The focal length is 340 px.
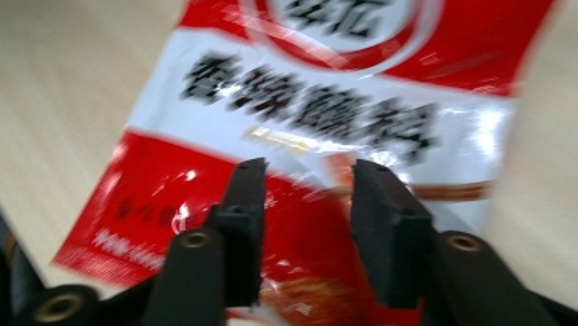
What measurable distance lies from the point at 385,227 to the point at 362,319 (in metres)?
0.06

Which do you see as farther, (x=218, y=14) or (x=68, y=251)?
(x=218, y=14)

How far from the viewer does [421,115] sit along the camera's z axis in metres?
0.14

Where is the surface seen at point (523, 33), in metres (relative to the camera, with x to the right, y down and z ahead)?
(0.103, -0.057, 0.150)

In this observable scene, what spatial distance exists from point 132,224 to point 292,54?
106mm

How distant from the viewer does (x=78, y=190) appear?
16.4 centimetres

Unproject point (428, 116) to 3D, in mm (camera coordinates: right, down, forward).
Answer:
(58, -19, 142)

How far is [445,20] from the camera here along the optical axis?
0.510ft

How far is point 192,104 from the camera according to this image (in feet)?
0.51

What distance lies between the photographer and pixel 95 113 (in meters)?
0.18

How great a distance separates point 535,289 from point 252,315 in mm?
104

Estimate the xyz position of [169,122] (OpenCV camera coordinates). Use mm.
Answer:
(-56, -19, 153)

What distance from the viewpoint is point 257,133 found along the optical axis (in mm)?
142

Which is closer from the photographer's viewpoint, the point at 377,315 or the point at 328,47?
the point at 377,315

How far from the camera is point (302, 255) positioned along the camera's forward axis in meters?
0.12

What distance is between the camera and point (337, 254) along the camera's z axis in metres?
0.12

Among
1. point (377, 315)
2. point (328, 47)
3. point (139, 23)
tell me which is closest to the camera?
point (377, 315)

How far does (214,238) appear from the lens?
2.71 inches

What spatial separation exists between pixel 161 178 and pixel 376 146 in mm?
91

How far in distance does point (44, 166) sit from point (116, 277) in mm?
81

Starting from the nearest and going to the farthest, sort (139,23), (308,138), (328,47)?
(308,138), (328,47), (139,23)

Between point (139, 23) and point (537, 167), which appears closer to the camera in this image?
point (537, 167)

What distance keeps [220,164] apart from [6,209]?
0.12m
